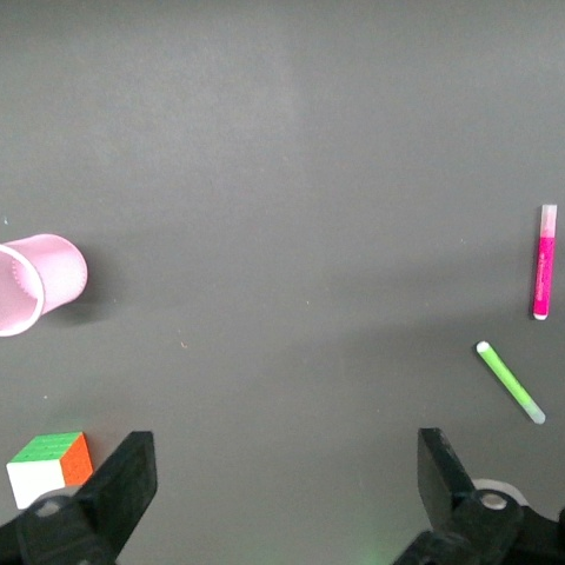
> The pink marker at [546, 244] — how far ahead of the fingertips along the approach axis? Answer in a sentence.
Along the tool axis, the pink marker at [546, 244] sits beyond the tool tip by 34.9 cm.
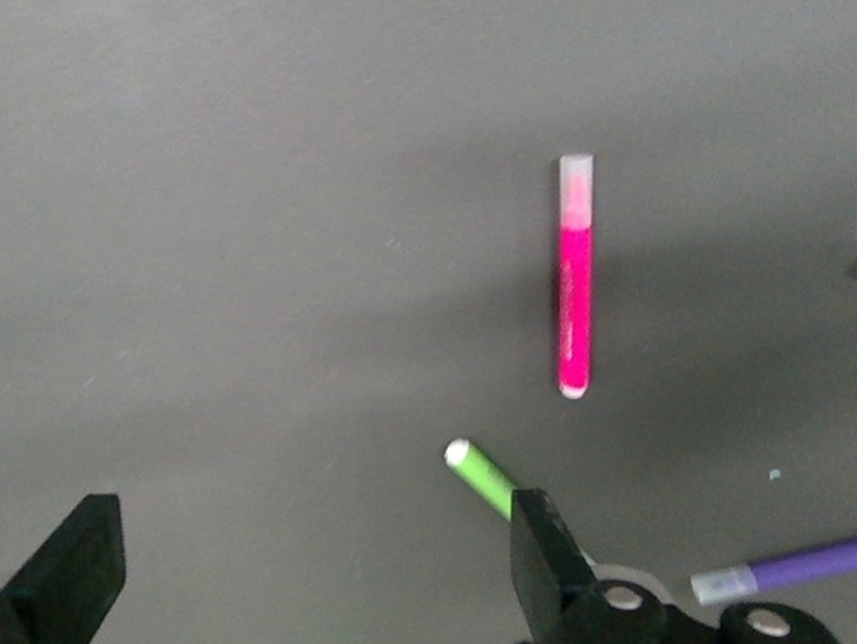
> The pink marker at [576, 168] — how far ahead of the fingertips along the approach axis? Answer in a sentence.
Along the tool axis, the pink marker at [576, 168] sits beyond the tool tip by 18.0 cm.
